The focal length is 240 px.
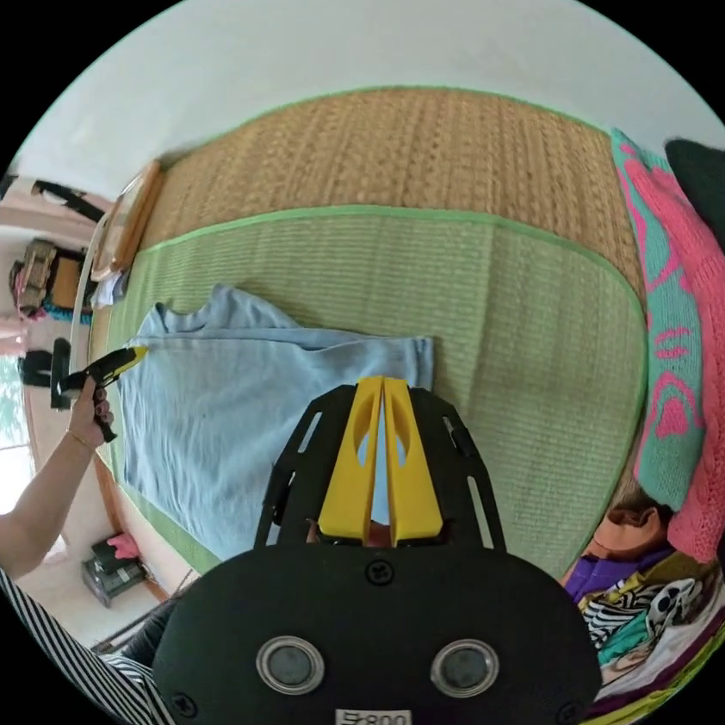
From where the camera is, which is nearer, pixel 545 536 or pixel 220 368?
pixel 545 536

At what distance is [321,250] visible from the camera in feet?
0.989

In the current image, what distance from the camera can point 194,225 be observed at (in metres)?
0.401

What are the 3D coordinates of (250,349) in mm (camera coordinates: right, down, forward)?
(-157, -21, 322)

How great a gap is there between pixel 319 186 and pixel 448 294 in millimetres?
250

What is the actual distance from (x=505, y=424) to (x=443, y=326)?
12.6cm

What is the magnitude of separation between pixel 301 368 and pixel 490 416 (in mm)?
226

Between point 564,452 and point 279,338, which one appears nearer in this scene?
point 564,452

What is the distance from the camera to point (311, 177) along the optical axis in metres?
0.311

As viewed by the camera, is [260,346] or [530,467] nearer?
[530,467]

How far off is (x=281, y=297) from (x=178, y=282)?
29.0 centimetres

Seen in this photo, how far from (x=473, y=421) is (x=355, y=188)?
33.4 centimetres

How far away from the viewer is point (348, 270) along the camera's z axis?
28.9cm

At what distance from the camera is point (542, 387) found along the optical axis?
21.7 centimetres

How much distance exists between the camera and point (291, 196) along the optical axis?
321 millimetres

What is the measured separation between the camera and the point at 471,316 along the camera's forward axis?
0.239 meters

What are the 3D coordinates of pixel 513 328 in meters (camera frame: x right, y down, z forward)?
(0.160, -0.039, 0.227)

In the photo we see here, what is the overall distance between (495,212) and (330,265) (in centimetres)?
21.5

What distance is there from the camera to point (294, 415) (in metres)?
0.290

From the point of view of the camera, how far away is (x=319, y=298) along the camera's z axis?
0.301 m

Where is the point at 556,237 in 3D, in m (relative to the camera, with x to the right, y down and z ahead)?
(0.226, -0.156, 0.210)
